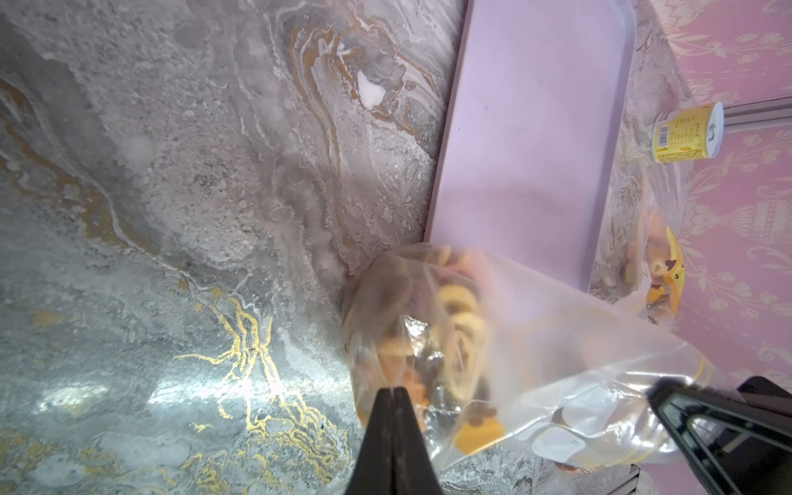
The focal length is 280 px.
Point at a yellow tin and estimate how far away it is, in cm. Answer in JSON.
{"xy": [689, 129], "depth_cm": 40.6}
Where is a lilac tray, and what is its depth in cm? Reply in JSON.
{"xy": [545, 55], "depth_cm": 26.8}
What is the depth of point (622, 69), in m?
0.349
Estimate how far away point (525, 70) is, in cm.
25.5
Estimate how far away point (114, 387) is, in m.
0.129
